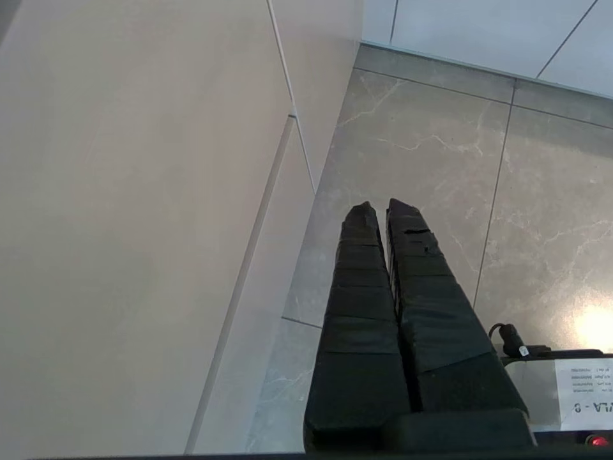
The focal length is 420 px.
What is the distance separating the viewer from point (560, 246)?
0.823m

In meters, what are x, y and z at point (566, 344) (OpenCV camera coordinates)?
(0.524, 0.231, 0.790)

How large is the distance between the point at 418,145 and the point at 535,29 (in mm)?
296

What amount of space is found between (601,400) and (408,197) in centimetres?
49.2

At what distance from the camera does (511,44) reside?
0.744 meters

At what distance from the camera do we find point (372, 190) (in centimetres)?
86.4

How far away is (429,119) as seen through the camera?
88.4 centimetres

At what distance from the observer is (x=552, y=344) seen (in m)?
0.793

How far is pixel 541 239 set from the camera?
82.8cm

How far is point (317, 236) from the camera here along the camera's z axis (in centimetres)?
85.2

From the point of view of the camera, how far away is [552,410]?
55.7 cm

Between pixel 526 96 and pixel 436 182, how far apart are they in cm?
28.8

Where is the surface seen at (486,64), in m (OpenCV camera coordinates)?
(0.362, -0.333, 0.812)

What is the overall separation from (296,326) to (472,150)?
52.3 centimetres

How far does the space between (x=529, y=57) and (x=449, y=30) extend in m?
0.163

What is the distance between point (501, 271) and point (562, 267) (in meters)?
0.131

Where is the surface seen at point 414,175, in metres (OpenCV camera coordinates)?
(0.229, -0.115, 0.865)

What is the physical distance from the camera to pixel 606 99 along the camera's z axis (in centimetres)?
87.1
